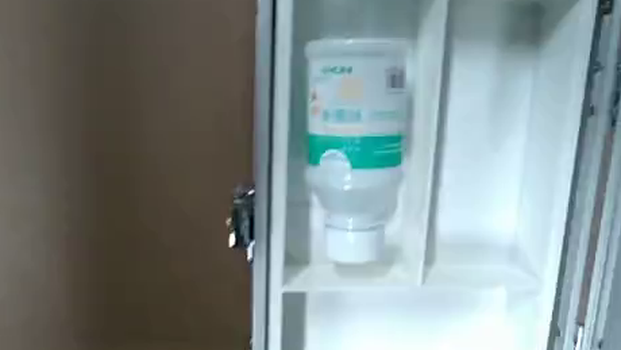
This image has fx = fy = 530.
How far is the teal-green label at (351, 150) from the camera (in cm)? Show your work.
Actual size: about 4.0 cm
Opposite edges: (308, 150), (401, 152)
Apparent size = sqrt((401 - 308)^2 + (152 - 150)^2) = 93 px
Depth = focal length * actual size / apparent size = 530 * 4.0 / 93 = 22.8 cm
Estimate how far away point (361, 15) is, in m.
0.245
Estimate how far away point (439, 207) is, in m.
0.276
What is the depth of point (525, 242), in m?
0.278
